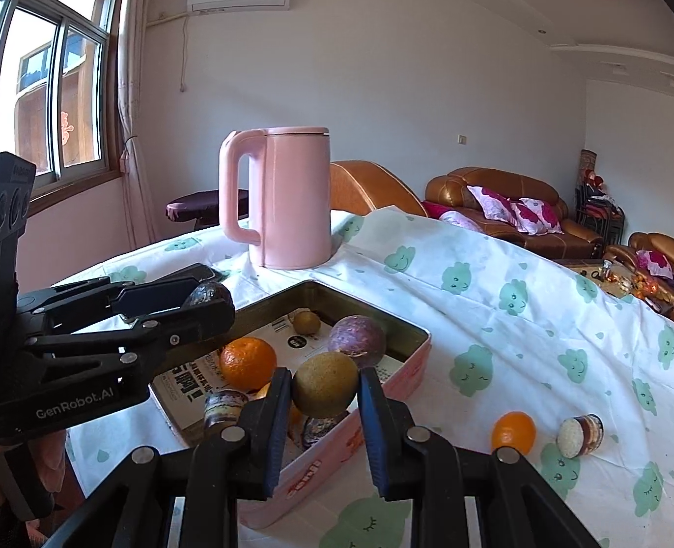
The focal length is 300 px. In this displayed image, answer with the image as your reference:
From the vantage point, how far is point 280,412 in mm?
90

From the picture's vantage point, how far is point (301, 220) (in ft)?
1.441

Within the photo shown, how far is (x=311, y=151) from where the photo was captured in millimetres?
404

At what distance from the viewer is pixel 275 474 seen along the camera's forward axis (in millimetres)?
70

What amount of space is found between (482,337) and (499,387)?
81 millimetres

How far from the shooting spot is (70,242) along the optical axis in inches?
43.92

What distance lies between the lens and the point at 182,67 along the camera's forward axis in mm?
1704

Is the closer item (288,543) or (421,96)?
(288,543)

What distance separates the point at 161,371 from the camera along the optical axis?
215 millimetres

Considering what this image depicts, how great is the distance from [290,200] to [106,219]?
1.743 metres

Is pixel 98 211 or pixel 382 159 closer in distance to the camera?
pixel 98 211

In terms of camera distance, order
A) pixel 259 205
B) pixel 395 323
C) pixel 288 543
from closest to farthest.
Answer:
1. pixel 288 543
2. pixel 395 323
3. pixel 259 205

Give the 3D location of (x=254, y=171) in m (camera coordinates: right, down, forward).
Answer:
(-0.118, -0.150, 0.410)

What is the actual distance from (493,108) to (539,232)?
139.9 cm

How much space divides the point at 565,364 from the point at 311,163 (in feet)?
1.391

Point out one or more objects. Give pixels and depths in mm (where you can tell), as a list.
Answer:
- yellowish-brown round fruit (326, 388): 108 mm
- cloud-printed white tablecloth (491, 314): 356 mm
- round purple passion fruit (358, 341): 235 mm
- tall pink plastic kettle (289, 196): 421 mm
- small brownish fruit (307, 322): 297 mm
- small layered cake cup (581, 435)

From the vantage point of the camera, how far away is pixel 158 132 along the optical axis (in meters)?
1.855

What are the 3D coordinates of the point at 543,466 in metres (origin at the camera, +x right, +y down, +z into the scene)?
(0.163, 0.142, 0.156)
